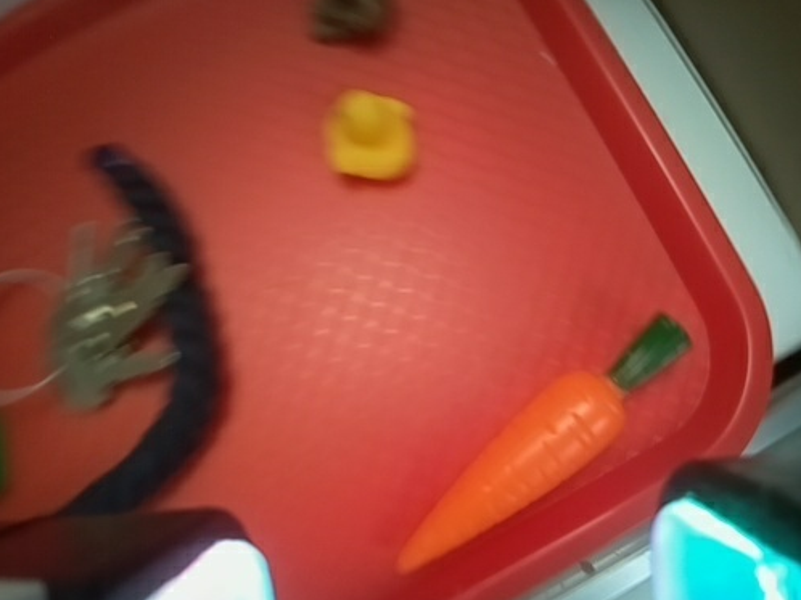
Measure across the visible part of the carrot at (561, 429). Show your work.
Actual size ≈ 12.9 cm
Endpoints: (398, 561), (684, 331)
Size in pixels = √((684 - 398)² + (561 - 331)²) = 367 px
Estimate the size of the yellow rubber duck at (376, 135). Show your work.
Actual size ≈ 3.4 cm
Endpoints: (325, 135), (414, 135)
Size in pixels = 414 - 325 = 89 px
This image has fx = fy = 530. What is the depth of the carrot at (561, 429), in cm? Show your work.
Distance = focal length × actual size / size in pixels = 530 × 12.9 / 367 = 18.6 cm
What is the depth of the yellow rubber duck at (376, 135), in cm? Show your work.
Distance = focal length × actual size / size in pixels = 530 × 3.4 / 89 = 20.2 cm
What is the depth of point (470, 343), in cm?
20.8
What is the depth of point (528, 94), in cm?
22.2
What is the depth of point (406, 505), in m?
0.198
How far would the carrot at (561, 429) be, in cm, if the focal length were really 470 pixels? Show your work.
Distance = focal length × actual size / size in pixels = 470 × 12.9 / 367 = 16.5 cm
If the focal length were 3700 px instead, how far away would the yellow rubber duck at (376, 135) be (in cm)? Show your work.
Distance = focal length × actual size / size in pixels = 3700 × 3.4 / 89 = 141.3 cm
